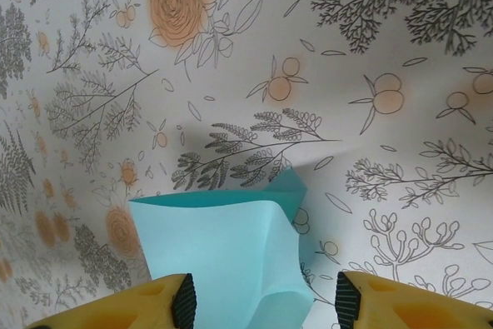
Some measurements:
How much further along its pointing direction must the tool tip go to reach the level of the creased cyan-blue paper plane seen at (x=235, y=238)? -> 0.057 m
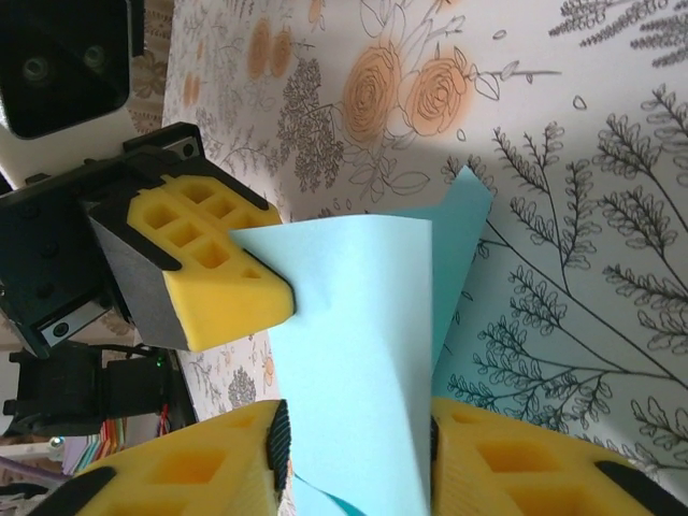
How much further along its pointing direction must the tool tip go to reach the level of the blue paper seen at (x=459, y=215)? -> 0.043 m
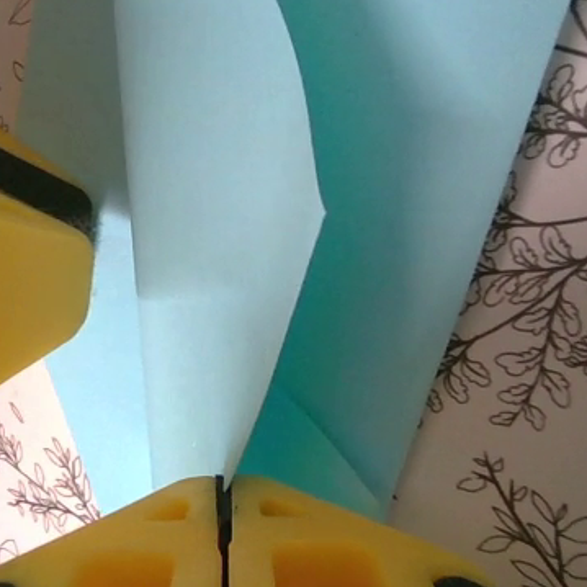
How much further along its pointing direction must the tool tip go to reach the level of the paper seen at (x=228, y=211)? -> 0.012 m
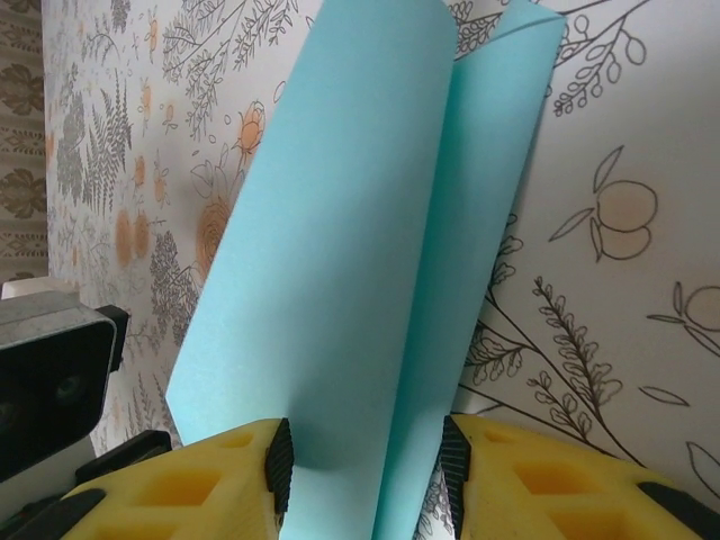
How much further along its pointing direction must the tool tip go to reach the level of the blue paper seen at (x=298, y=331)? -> 0.011 m
